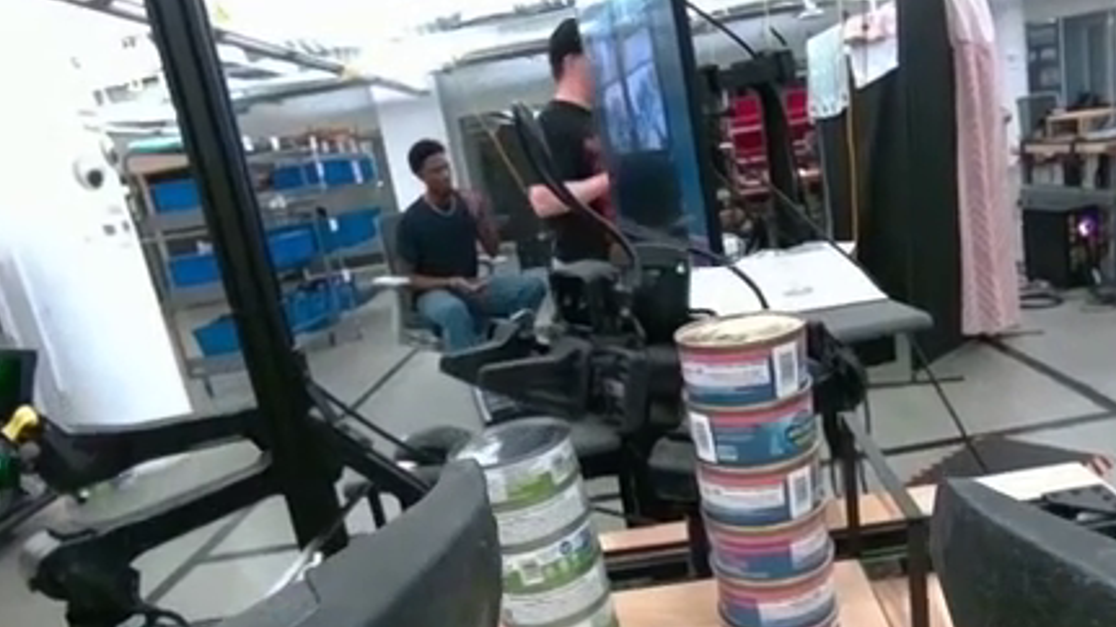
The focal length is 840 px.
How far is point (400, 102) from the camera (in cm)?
518.5
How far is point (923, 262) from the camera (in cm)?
433.4
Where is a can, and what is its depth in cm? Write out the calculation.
Location: (744, 356)
Opposite edges: (682, 368), (806, 353)
Size in the image = sqrt((806 - 682)**2 + (368 - 353)**2) = 125 px
Physical size ~ 7.8 cm
Depth = focal length * physical size / size in the image = 840 * 7.8 / 125 = 52.4 cm
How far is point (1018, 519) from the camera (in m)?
0.090
